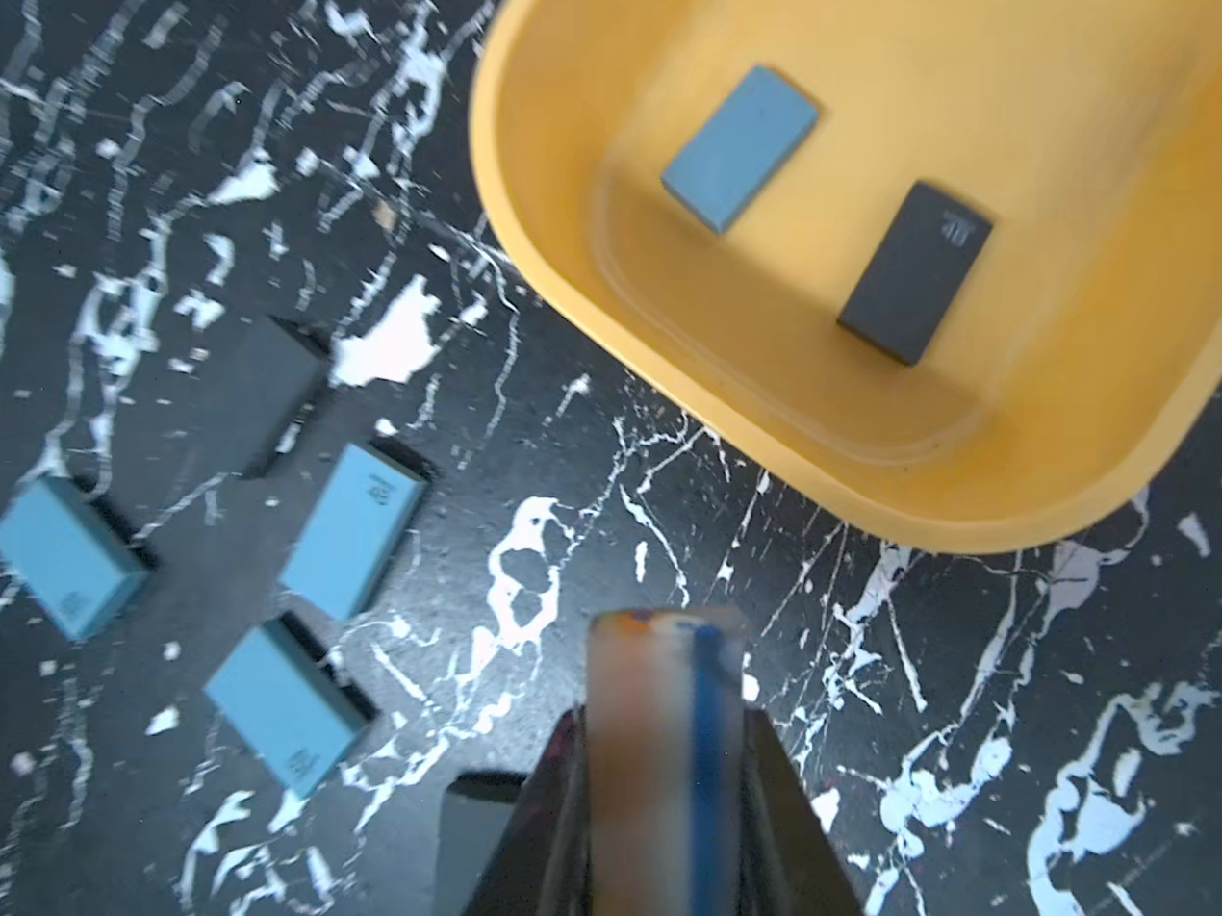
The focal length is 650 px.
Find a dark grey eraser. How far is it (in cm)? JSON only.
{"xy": [918, 267], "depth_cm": 18.4}
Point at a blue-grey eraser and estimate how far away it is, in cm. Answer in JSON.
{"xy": [725, 164], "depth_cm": 19.2}
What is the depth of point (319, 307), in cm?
21.4
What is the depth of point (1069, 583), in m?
0.18
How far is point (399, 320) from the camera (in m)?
0.21
